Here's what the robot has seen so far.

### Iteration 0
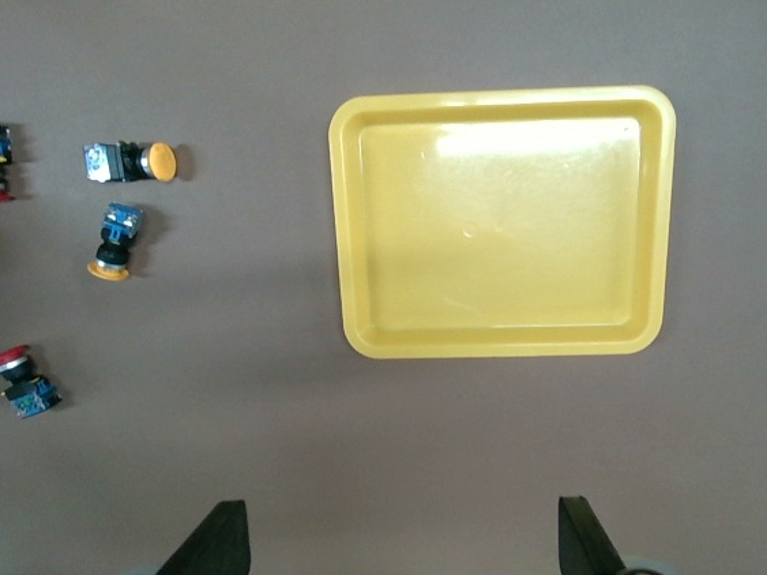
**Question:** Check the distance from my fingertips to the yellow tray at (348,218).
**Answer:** 16.3 inches


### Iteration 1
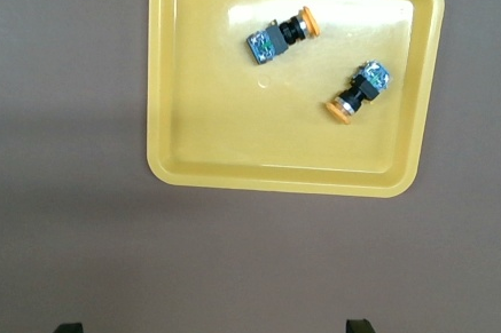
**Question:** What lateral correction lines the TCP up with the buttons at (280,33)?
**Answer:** 2.1 inches right

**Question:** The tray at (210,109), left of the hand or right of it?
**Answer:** Left

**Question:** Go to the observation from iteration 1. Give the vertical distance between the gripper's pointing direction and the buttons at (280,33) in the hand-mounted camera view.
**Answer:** 6.8 inches up

